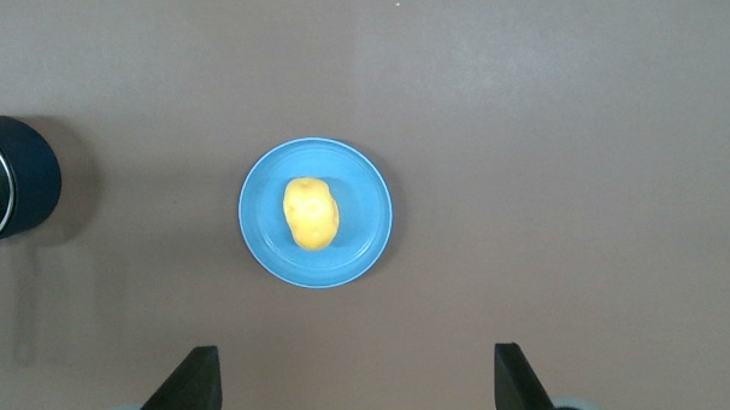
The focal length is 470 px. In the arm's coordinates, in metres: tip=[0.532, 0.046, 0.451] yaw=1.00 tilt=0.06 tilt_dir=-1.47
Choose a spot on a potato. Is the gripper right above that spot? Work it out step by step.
Potato: pixel (311, 214)
Spot straight below the gripper: (392, 175)
Offset right in the image ≈ -0.096 m
Offset up in the image ≈ -0.037 m
Image right, in the arm's axes = (cos(yaw), sin(yaw)) = (cos(1.00), sin(1.00)) = (0.540, 0.841)
Image up, in the arm's axes = (-sin(yaw), cos(yaw)) = (-0.841, 0.540)
Move = offset right × image right + offset up × image up = -0.096 × (0.540, 0.841) + (-0.037) × (-0.841, 0.540) = (-0.021, -0.101) m
New position = tip + move = (0.532, 0.046) + (-0.021, -0.101) = (0.511, -0.055) m
Length of the move = √((-0.021)² + (-0.101)²) = 0.103 m
Lined up (within 0.02 m)? 0.103 ≥ 0.02, so no
